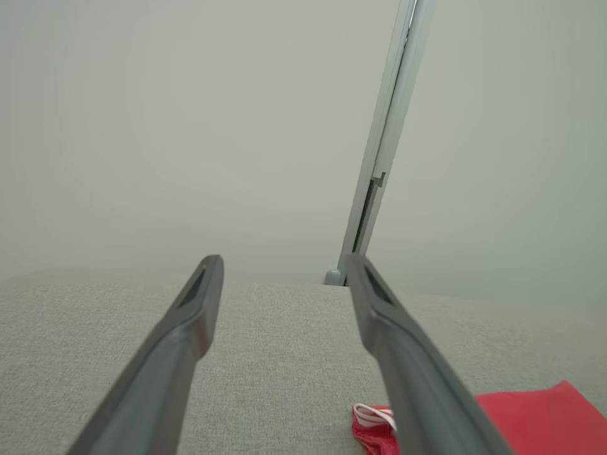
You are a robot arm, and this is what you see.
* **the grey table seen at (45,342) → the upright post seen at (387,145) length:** 68.6 cm
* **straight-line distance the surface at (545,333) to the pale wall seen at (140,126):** 79.8 cm
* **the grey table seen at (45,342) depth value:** 26.8 cm
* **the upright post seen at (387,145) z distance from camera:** 71.7 cm
